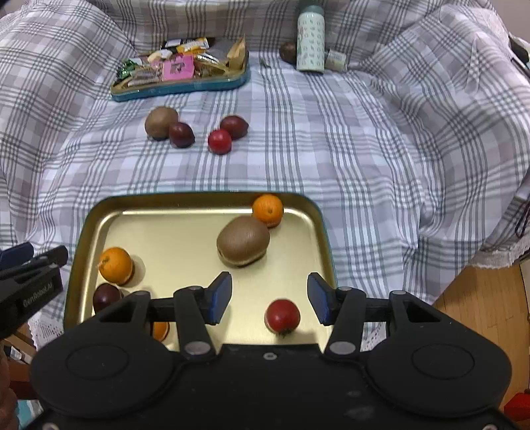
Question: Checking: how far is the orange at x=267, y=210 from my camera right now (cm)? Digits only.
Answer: 30

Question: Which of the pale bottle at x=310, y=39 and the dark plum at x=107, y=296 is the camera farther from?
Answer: pale bottle

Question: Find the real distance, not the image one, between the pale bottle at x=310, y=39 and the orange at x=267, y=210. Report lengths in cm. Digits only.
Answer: 42

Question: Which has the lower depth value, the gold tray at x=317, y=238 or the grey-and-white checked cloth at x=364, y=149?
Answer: gold tray

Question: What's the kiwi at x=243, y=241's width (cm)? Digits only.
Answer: 6

